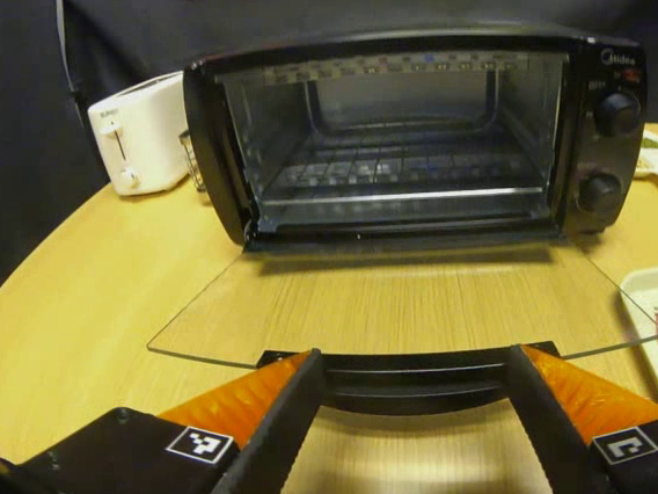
How far are the spot at (293, 431) and the spot at (620, 223) from each other? Use mm. Tell me briefly. -> ~322 millimeters
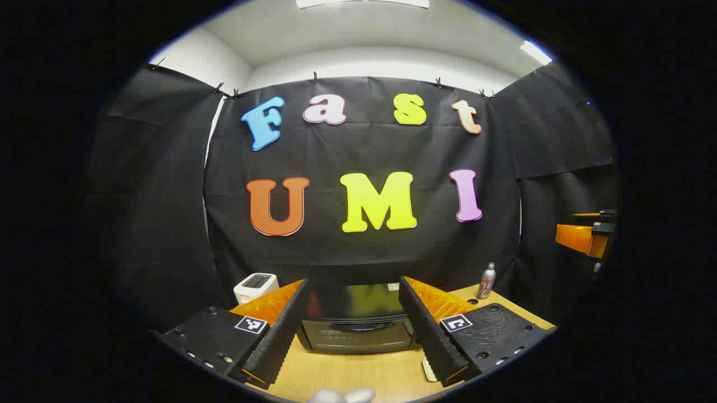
How far are the spot at (431, 102) and the spot at (327, 111) from each other? Use mm. Tell me briefly. -> ~572 millimeters
